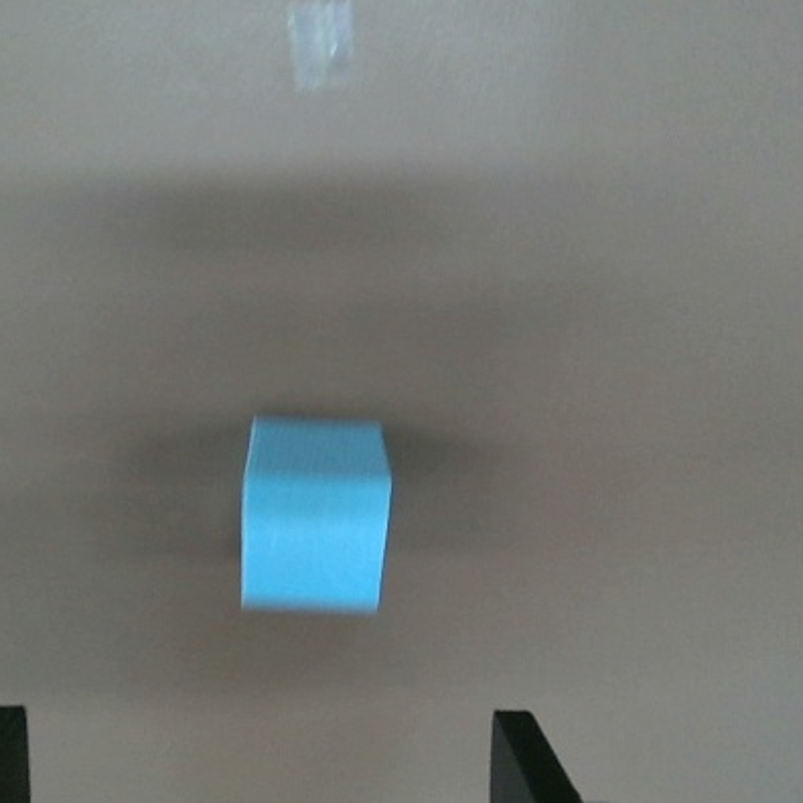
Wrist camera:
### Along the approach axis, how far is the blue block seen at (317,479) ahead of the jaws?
~15.8 cm

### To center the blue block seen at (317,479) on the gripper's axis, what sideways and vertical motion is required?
1.2 cm to the right and 2.8 cm up

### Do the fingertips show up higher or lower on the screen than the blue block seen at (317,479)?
lower

